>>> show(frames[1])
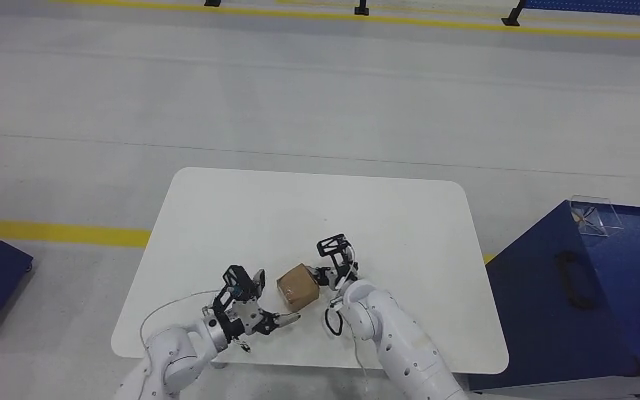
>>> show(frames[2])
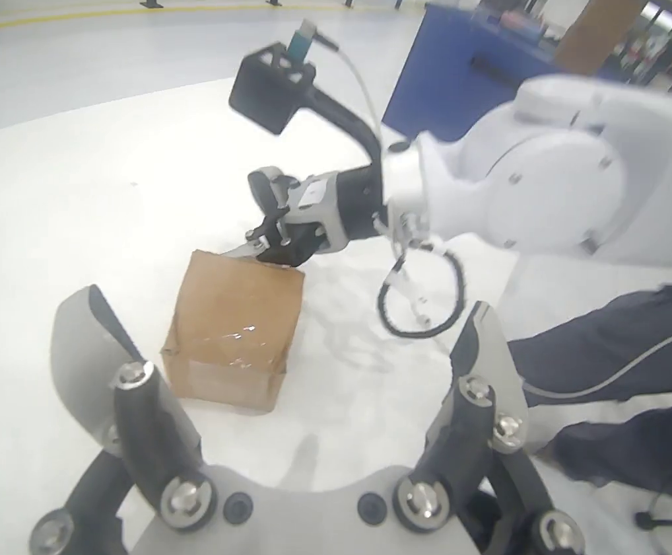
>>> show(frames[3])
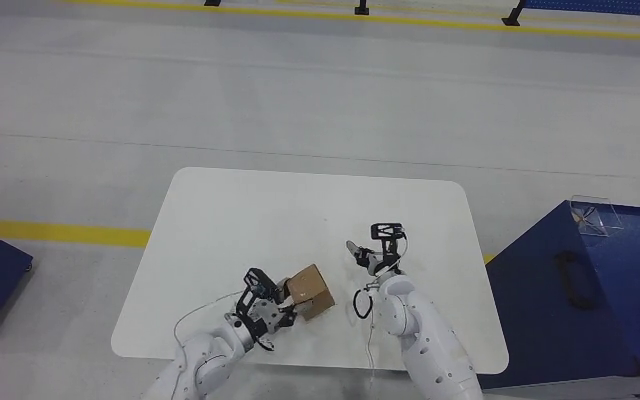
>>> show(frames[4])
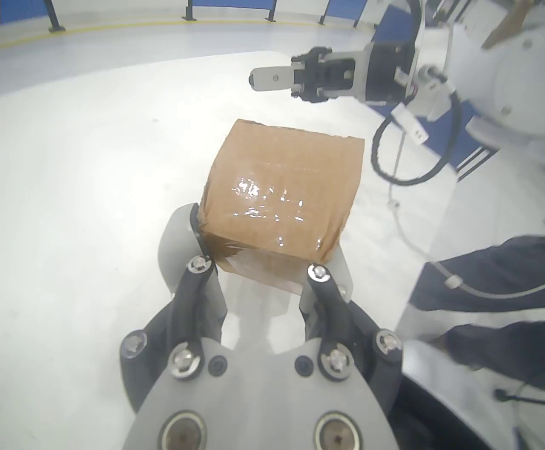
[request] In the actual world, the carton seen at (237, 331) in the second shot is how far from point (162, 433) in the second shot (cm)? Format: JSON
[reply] {"estimate_cm": 13}
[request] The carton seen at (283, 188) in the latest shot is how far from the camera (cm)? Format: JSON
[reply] {"estimate_cm": 11}
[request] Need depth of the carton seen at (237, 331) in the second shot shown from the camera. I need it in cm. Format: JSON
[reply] {"estimate_cm": 19}
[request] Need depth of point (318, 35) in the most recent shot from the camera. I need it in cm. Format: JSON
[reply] {"estimate_cm": 329}
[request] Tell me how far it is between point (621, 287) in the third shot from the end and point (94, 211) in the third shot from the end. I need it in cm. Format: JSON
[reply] {"estimate_cm": 242}
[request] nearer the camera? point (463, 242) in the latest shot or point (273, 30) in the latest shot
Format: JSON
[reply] {"estimate": "point (463, 242) in the latest shot"}
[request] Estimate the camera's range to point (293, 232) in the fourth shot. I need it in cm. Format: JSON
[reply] {"estimate_cm": 10}
